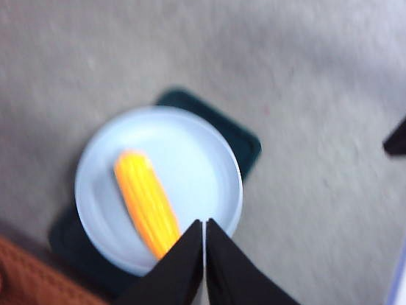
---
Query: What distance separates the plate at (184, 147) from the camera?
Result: Looks like 47 centimeters.
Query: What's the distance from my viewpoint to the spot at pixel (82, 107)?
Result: 48 centimeters.
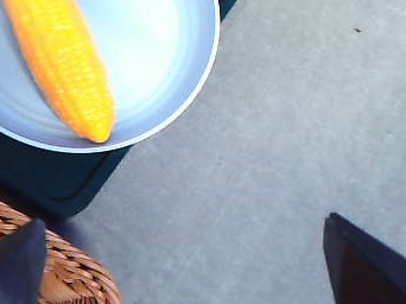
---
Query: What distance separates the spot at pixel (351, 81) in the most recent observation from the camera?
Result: About 45 centimeters from the camera.
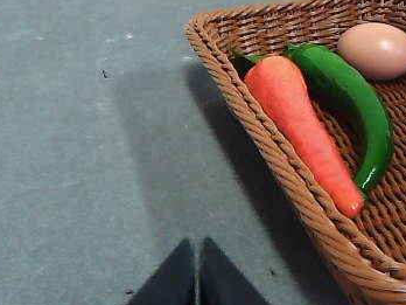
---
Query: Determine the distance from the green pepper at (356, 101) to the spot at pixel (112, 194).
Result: It's about 17 centimeters.
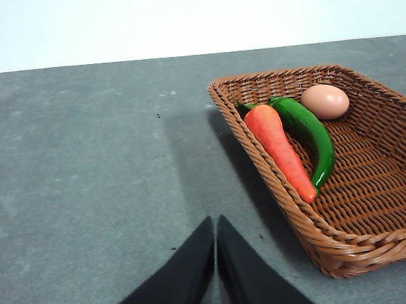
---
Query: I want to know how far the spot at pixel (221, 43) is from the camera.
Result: Roughly 73 centimeters.
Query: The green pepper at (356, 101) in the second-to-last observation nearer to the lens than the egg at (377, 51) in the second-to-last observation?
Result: Yep.
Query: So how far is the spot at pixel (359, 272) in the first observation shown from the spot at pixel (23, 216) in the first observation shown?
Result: roughly 43 centimeters
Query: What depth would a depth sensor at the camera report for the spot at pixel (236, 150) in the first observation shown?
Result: Depth: 48 centimeters.
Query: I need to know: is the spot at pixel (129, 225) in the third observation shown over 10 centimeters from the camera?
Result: Yep.
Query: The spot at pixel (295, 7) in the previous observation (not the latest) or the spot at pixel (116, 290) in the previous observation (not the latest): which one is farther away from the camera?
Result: The spot at pixel (295, 7) in the previous observation (not the latest).
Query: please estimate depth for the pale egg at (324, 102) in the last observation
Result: It's about 40 centimeters away.
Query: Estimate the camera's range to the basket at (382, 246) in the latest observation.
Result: Close to 18 centimeters.
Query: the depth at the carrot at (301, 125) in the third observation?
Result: The carrot at (301, 125) in the third observation sits about 32 centimeters away.
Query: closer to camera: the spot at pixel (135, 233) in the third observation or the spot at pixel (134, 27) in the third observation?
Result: The nearer one is the spot at pixel (135, 233) in the third observation.
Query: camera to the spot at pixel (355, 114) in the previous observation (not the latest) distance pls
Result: Roughly 35 centimeters from the viewpoint.
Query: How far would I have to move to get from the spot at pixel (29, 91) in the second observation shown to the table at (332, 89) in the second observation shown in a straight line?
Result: Roughly 24 centimeters in a straight line.
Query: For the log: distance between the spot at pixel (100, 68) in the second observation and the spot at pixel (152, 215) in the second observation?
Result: It's about 11 centimeters.
